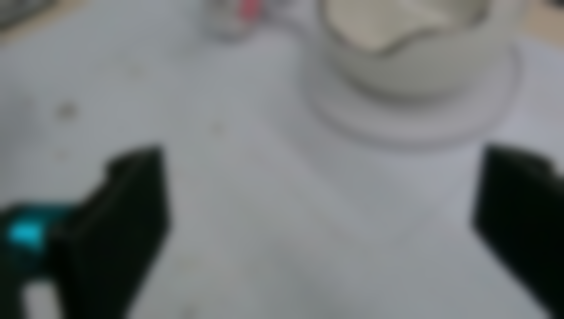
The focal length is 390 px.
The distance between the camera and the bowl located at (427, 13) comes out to 30 cm.
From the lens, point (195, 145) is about 31 cm away.
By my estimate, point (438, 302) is 21 cm from the camera.
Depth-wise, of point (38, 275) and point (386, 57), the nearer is point (38, 275).
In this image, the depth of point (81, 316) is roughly 7 cm.
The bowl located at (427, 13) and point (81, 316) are 31 cm apart.
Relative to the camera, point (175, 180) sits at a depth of 29 cm.
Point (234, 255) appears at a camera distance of 25 cm.
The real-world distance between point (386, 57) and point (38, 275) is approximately 21 cm.
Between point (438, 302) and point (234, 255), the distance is 12 cm.
